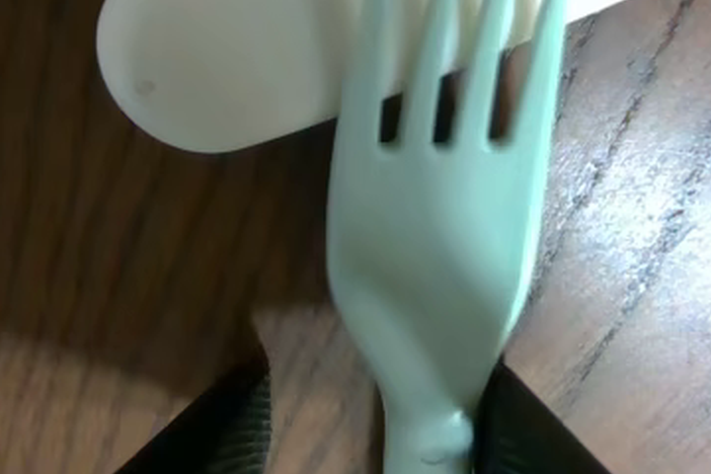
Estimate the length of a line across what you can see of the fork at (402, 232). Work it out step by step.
Actual span ≈ 2.5 cm
Endpoints: (328, 223), (534, 250)
Apparent span = sqrt((534 - 328)^2 + (250 - 223)^2) = 208 px
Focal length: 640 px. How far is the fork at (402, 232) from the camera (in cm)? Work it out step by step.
Distance = focal length * actual span / apparent span = 640 * 2.5 / 208 = 7.7 cm
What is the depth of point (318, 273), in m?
0.09
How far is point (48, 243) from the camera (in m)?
0.08
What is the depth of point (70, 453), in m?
0.10
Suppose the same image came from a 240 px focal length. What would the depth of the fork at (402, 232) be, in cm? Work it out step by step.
Distance = focal length * actual span / apparent span = 240 * 2.5 / 208 = 2.9 cm
